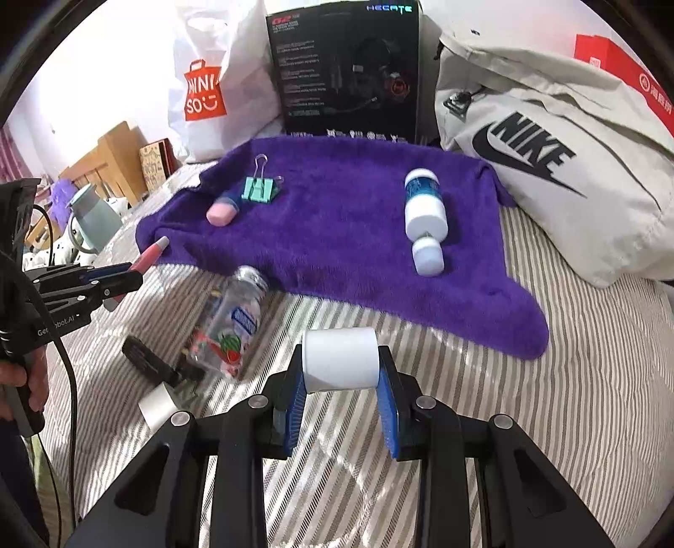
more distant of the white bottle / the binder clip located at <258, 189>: The binder clip.
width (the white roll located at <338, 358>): 31 millimeters.
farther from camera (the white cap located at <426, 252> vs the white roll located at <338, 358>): The white cap.
